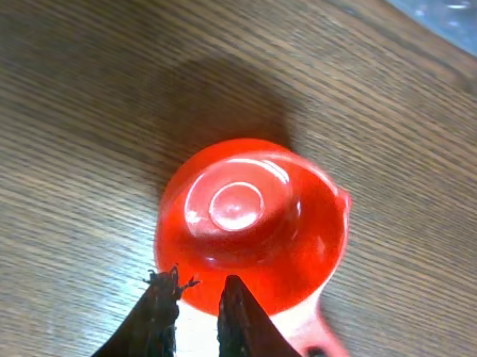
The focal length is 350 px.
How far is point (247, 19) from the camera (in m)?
0.11
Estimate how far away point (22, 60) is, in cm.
10.5
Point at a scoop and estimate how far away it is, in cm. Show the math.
Pixel: (255, 207)
Opposite edges: (155, 243), (343, 249)
Span in the image = sqrt((343 - 155)**2 + (249 - 243)**2) = 188 px
Actual span ~ 6.2 cm
Depth = focal length * actual span / span in the image = 350 * 6.2 / 188 = 11.5 cm
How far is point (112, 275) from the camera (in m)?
0.13
